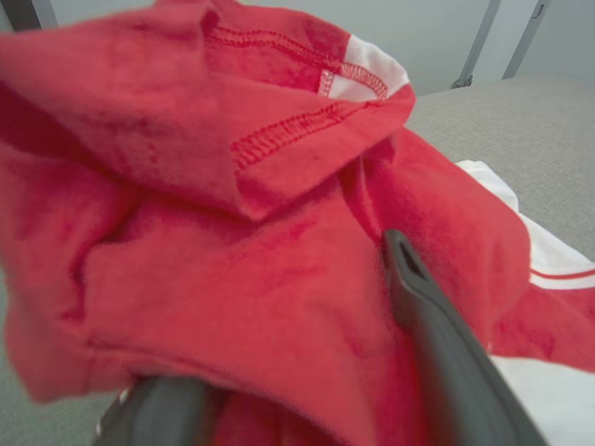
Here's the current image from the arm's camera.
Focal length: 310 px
Next: the seat located at (583,143) or the point at (181,374), which is closer to the camera? the point at (181,374)
From the camera, how far is the point at (3,363)? roughly 152 millimeters
Could you estimate how far the point at (461,126) is from the camera? roughly 327 millimeters
At what distance from the camera does the point at (43,417) appear? roughly 132 millimeters
Which is nearer in depth, the point at (569,297) or the point at (572,15)? the point at (569,297)
Quick one: depth of the point at (528,23)? roughly 759 millimeters
Could you tell me how far apart the point at (569,297) and the seat located at (583,143) really are? roughly 277 millimeters
how far between the point at (572,15) and the point at (461,126) roughly 745 millimeters
